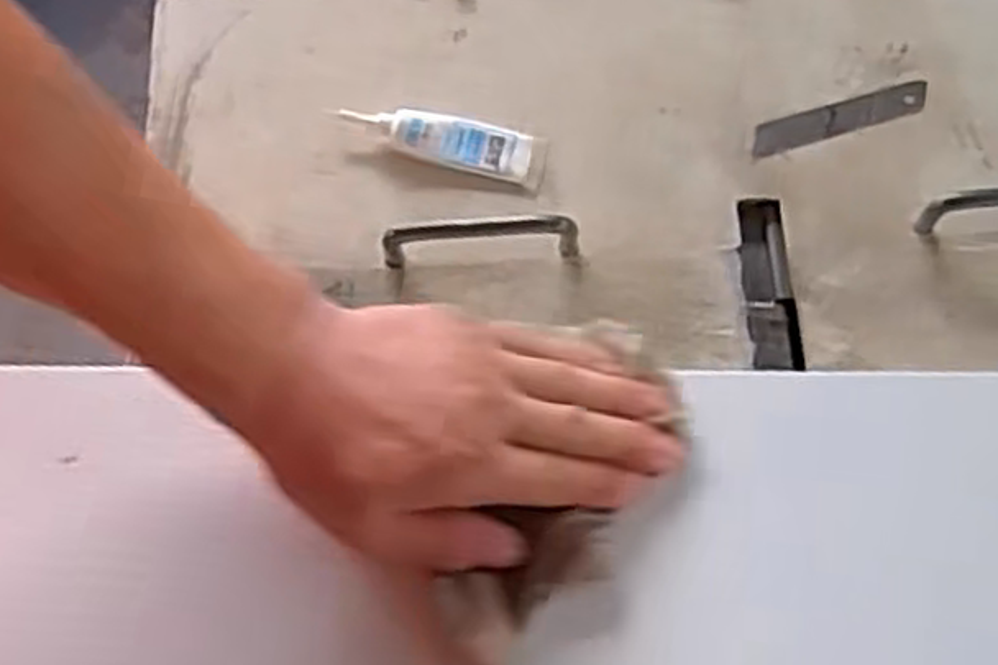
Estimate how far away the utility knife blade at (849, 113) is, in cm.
62.6
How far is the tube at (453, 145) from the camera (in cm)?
60.4
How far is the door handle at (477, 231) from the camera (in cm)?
57.1
